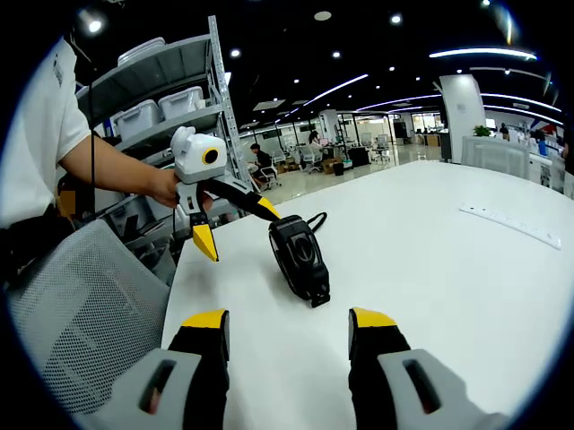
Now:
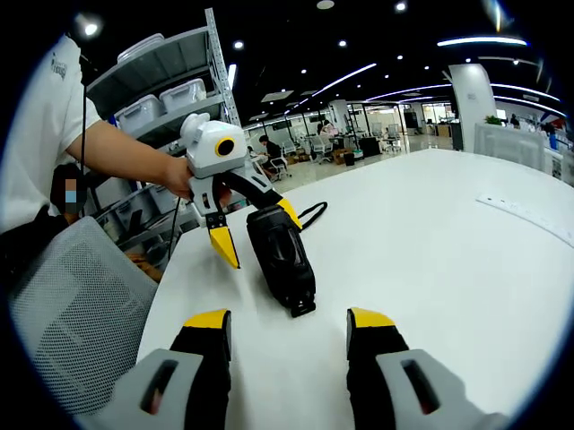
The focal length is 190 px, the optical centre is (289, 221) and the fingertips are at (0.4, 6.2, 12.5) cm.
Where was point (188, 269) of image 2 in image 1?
[198, 271]
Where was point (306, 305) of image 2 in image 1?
[324, 297]
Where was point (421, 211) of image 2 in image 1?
[411, 220]
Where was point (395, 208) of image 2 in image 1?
[387, 217]
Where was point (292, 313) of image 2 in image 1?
[313, 304]
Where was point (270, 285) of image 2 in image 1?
[291, 282]
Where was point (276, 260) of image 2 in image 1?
[300, 260]
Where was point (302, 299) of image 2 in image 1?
[319, 292]
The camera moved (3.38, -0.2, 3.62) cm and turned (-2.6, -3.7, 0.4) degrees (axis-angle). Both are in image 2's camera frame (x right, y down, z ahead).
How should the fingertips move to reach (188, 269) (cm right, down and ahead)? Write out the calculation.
In image 1: (198, 271)
Lens distortion: too large to triangulate
Depth by eye ≈ 29.3 cm
Right of the camera ≈ -17.8 cm
Down from the camera ≈ 8.4 cm
From the fingertips = (right, down, depth) - fingertips = (-17.8, 8.4, 29.3) - (0.4, 6.2, 12.5) = (-18.2, 2.2, 16.8) cm
Between the fingers? no
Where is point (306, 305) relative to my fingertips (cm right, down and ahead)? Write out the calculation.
In image 1: (324, 297)
Lens distortion: small
Without the rotation = (324, 297) rotated by (2.6, 3.7, -0.4) degrees = (337, 288)
Shift in x = 337 - 306 = 31 px
Pixels from centre = 337 - 289 = 48 px
Depth = (focal length · move right - pixels from centre · move ahead) / shift = (190 · 3.38 - 48 · 3.62) / 31 = (642.2 - 173.76) / 31 = 468.44 / 31 = 15.1 cm
Right of the camera ≈ 1.4 cm
Down from the camera ≈ 7.2 cm
From the fingertips = (right, down, depth) - fingertips = (1.4, 7.2, 15.1) - (0.4, 6.2, 12.5) = (1.0, 1.0, 2.6) cm
Between the fingers? no
